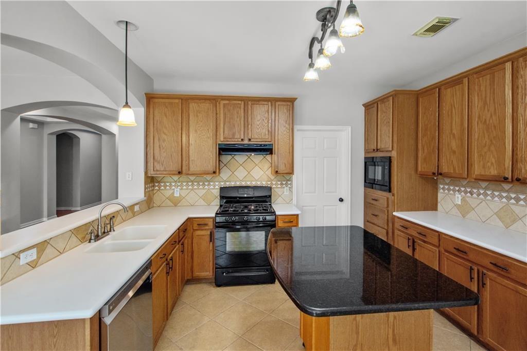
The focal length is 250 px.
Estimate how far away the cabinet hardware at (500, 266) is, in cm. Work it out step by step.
Edges: (489, 262), (508, 270)
Real size ≈ 15.3 cm
Apparent size = √((508 - 489)² + (270 - 262)²) = 21 px
Depth = focal length × real size / apparent size = 250 × 15.3 / 21 = 182.1 cm
